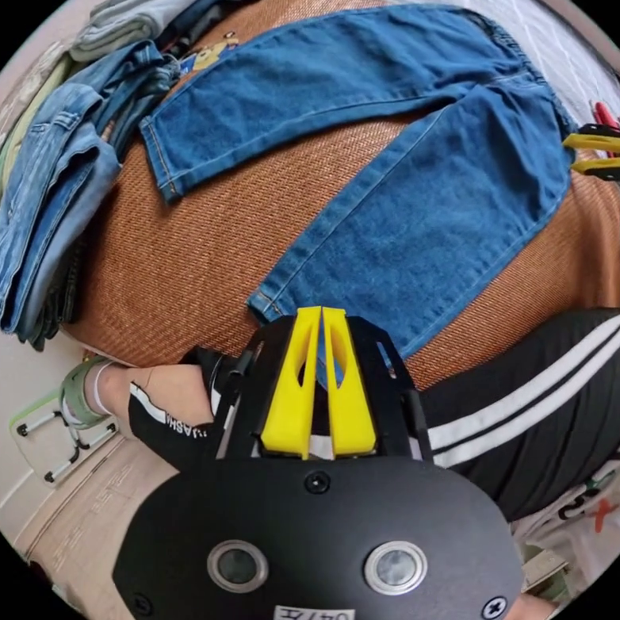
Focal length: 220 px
Q1. Ranking pixel 172,334 and pixel 351,124 by distance from the camera, which comes out farther?
A1. pixel 172,334

Q2. what is distance of pixel 169,321 to the camera
Answer in mm. Just the number.
A2. 475

Q3. What's the range from the camera to pixel 191,352? Answer in mm. Just the number.
A3. 481

